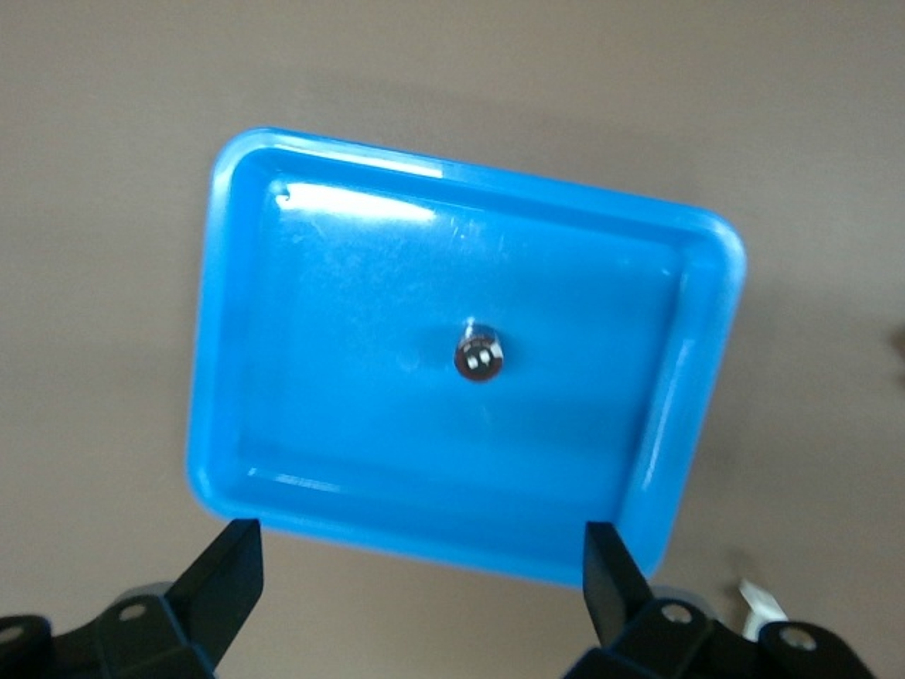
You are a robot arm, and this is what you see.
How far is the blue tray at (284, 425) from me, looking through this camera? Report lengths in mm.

398 millimeters

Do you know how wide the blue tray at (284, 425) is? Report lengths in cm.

33.6 centimeters

